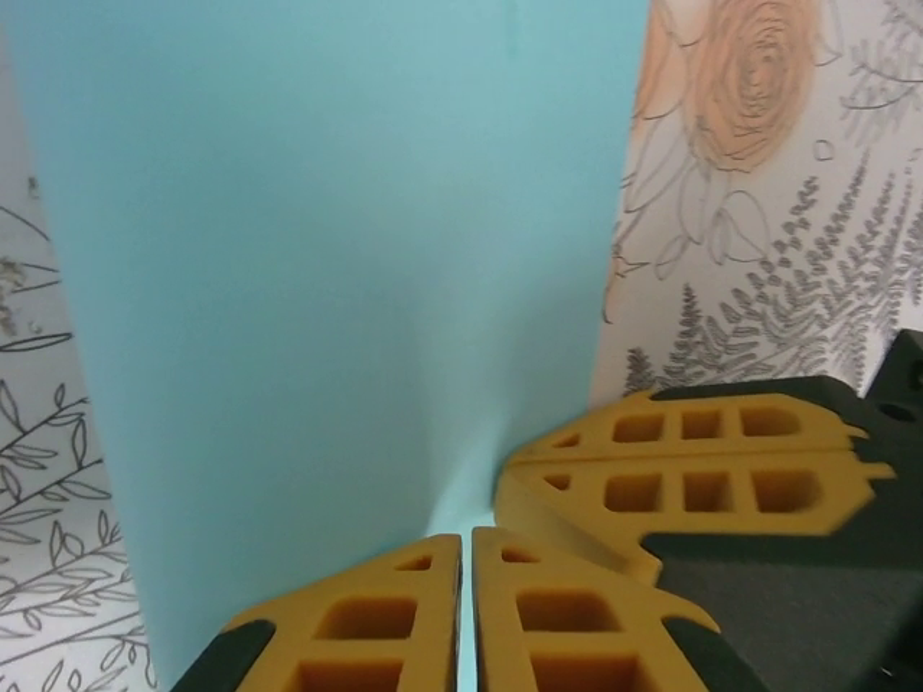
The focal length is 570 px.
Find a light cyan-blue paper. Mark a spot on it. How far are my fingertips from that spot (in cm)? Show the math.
Where the fingertips would meet: pixel (466, 557), depth ≈ 9.3 cm
Light cyan-blue paper: pixel (332, 212), depth ≈ 7.9 cm
Forward = object depth − fingertip depth = 7.9 − 9.3 = -1.4 cm
Right of the fingertips ≈ -1.9 cm
Down from the fingertips ≈ -5.3 cm
Straight-line distance = √(forward² + right² + down²) = √((-1.4)² + (-1.9)² + (-5.3)²) = 5.8 cm
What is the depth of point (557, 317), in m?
0.111
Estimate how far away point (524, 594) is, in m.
0.071
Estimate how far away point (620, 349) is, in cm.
12.5
